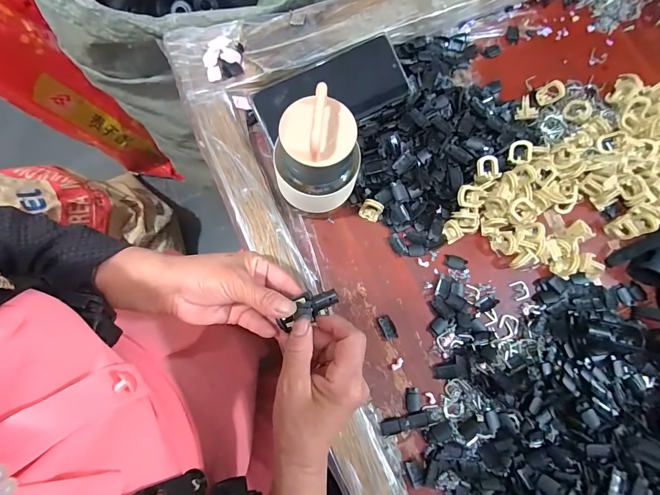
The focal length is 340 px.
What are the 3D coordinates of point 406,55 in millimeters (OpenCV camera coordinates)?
(86, -217, 395)

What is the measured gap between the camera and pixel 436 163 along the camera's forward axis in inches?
13.88

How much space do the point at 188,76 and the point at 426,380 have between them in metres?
0.405

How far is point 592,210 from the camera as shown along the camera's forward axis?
0.380 metres

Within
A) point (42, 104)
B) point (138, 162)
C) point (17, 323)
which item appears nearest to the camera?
point (17, 323)

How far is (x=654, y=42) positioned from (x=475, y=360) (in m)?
0.451

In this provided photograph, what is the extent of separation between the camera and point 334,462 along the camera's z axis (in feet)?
0.972

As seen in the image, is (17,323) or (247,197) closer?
(17,323)

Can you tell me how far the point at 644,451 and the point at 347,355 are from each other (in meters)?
0.278

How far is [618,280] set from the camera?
362 mm

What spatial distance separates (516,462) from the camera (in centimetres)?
30.3

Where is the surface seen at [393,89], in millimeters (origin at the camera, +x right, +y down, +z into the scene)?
(69, -172, 379)

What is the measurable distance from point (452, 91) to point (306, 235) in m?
0.218

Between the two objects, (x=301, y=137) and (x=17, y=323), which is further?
(x=301, y=137)

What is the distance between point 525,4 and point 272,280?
1.531 ft

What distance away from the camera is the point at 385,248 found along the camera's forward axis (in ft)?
1.179

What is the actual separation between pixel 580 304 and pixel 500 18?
0.354 m

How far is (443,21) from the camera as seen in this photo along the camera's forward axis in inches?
15.76

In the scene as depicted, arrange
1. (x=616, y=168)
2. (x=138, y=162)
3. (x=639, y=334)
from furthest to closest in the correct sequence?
(x=138, y=162) → (x=616, y=168) → (x=639, y=334)

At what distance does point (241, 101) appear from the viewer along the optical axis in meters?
0.375

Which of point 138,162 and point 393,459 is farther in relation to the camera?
point 138,162

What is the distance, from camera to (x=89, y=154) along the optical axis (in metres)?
1.315

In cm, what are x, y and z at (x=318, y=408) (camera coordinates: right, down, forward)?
(-0.9, 11.3, 23.3)
